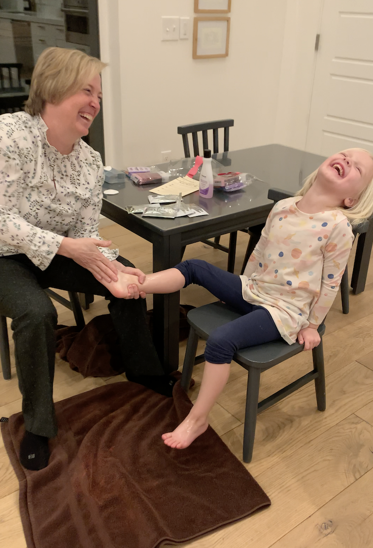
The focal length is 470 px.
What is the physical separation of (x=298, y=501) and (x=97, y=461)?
635 mm

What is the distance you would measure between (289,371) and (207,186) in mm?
836

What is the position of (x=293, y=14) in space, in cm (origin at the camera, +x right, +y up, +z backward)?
(86, 209, -380)

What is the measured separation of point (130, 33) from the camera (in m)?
2.93

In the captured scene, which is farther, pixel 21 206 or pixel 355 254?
pixel 355 254

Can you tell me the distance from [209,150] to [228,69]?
210 centimetres

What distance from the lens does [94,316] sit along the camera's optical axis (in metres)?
2.30

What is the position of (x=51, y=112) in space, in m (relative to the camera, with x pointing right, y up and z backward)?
(-0.43, 0.52, -1.52)

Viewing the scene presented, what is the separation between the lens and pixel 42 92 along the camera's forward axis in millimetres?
1499

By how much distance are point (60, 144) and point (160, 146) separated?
1908 millimetres

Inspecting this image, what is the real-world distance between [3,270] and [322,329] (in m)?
1.07

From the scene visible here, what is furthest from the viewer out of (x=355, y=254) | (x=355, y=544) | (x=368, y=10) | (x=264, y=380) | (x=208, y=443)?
(x=368, y=10)

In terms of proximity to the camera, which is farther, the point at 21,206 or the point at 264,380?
the point at 264,380

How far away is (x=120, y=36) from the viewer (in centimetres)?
290

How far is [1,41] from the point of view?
270 centimetres

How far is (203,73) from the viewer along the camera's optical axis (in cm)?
344

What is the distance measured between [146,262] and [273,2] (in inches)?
93.3

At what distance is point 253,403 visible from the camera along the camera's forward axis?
58.9 inches

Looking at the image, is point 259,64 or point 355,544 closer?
point 355,544

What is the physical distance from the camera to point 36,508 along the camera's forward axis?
4.46 ft

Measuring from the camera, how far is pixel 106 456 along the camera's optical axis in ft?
5.02

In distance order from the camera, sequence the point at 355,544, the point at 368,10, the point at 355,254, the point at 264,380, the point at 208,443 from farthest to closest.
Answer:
the point at 368,10 → the point at 355,254 → the point at 264,380 → the point at 208,443 → the point at 355,544

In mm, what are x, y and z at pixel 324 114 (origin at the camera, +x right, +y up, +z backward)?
(1162, 1345, -3996)
